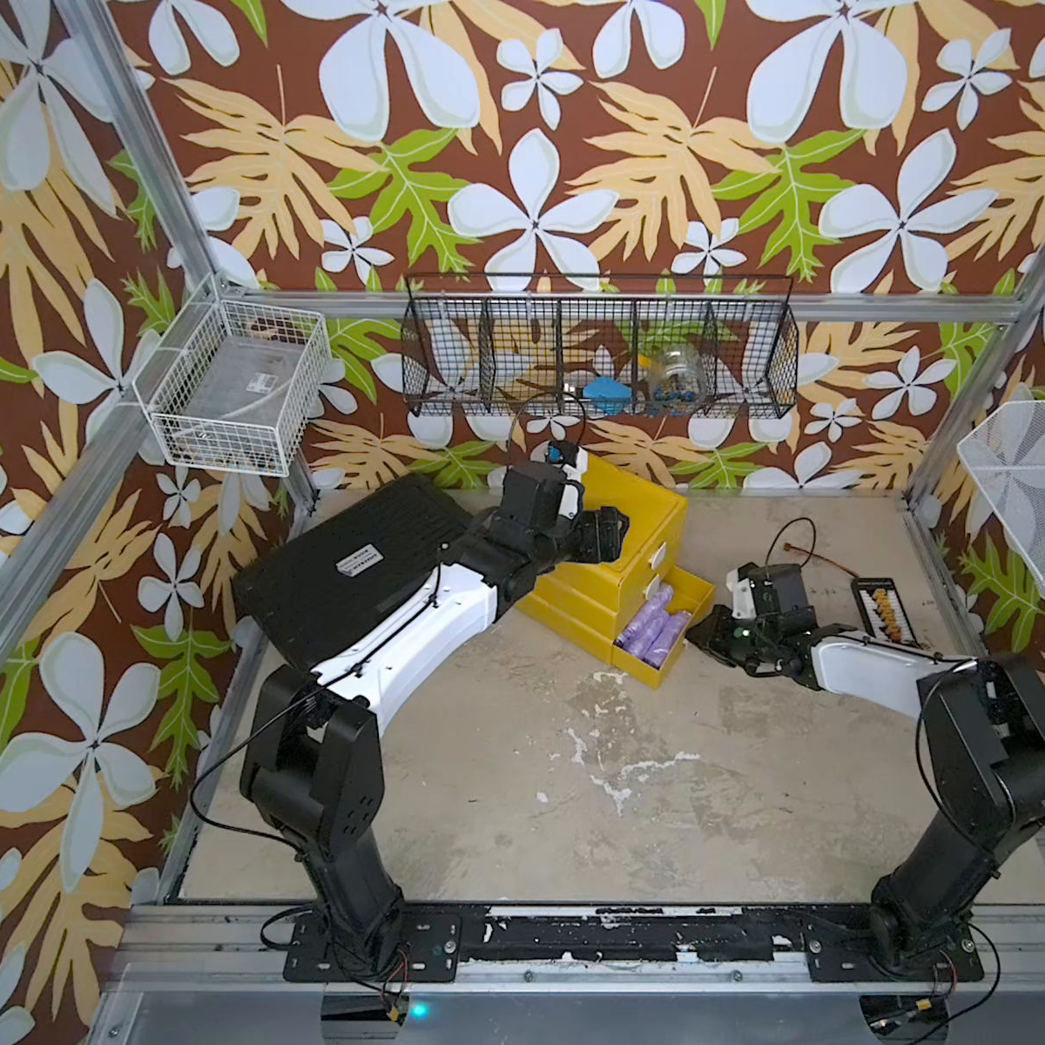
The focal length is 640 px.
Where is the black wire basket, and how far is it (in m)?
(562, 345), 0.991 m
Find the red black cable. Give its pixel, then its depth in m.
(788, 547), 1.149 m
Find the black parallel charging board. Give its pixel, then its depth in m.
(888, 620), 1.039 m
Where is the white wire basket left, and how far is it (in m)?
(232, 387), 0.871 m
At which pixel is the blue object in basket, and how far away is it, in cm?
(610, 396), 95.7 cm
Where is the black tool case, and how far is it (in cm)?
(323, 579), 100.7 cm
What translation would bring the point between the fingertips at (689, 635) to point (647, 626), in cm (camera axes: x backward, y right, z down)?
-0.9, -6.3, -1.2
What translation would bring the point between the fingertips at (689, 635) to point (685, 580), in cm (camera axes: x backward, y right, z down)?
-6.0, 0.5, -8.1
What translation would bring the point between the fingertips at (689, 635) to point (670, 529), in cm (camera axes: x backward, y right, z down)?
8.7, -4.2, -15.7
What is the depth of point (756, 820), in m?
0.856
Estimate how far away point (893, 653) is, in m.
0.614
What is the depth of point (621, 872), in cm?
82.0
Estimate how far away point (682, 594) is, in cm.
103.4
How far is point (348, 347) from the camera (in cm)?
102.6
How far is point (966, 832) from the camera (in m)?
0.510
